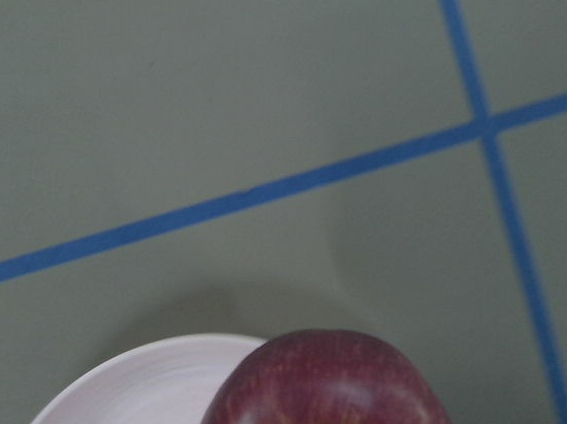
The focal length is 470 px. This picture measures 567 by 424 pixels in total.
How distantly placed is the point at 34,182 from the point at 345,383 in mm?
203

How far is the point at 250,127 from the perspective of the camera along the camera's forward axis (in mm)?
264

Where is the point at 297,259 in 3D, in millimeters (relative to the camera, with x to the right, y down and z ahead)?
(8, 26, 261)

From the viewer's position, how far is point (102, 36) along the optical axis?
0.26 m

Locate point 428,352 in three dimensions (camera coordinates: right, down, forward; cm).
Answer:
(8.1, 7.8, 26.3)

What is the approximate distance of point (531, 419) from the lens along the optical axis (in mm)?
264

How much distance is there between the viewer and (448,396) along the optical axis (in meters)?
0.26

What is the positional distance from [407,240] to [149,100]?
0.16m

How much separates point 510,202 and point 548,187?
0.03 metres

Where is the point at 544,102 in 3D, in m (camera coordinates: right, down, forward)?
(0.152, -0.064, 0.273)

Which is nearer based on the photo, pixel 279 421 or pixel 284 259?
pixel 279 421

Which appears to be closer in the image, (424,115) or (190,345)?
(190,345)

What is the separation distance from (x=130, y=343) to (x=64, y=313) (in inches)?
1.53

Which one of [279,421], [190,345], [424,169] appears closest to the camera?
[279,421]

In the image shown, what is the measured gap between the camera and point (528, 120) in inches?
10.72

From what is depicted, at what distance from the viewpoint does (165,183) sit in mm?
260

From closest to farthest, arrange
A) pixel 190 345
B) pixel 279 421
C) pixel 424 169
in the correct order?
1. pixel 279 421
2. pixel 190 345
3. pixel 424 169

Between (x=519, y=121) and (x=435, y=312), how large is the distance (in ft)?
0.40

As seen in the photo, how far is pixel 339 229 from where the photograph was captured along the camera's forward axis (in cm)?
26.3

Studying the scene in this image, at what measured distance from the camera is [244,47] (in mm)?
266

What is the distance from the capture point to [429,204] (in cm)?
26.7

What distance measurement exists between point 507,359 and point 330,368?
167mm
